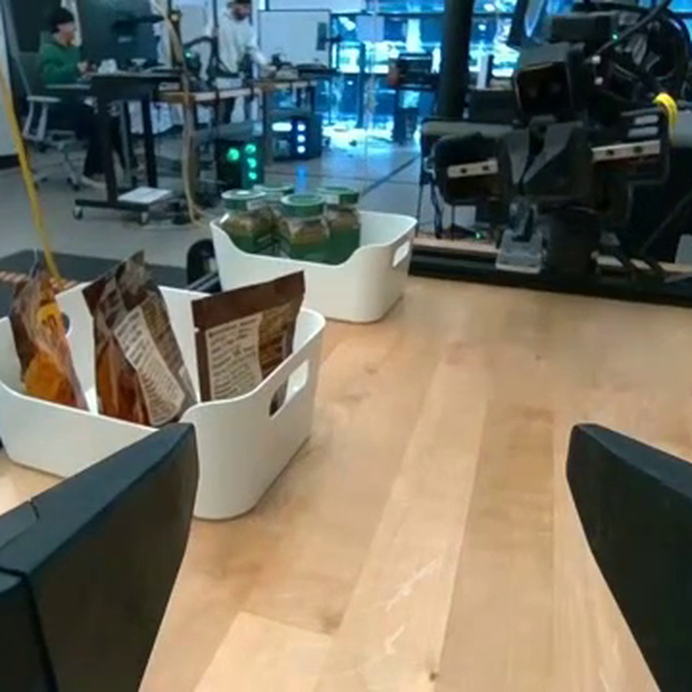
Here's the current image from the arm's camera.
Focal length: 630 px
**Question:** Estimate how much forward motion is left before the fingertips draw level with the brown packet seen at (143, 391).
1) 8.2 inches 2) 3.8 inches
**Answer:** 1

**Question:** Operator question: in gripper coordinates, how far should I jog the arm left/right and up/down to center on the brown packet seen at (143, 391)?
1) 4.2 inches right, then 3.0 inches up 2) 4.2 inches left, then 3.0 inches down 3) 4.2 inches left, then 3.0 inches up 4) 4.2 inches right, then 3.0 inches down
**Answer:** 2

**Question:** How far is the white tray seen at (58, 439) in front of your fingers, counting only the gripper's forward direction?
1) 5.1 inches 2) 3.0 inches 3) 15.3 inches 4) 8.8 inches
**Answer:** 4

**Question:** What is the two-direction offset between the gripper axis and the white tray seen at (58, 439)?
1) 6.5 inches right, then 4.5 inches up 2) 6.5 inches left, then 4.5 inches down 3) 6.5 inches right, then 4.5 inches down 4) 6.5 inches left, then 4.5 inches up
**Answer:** 2

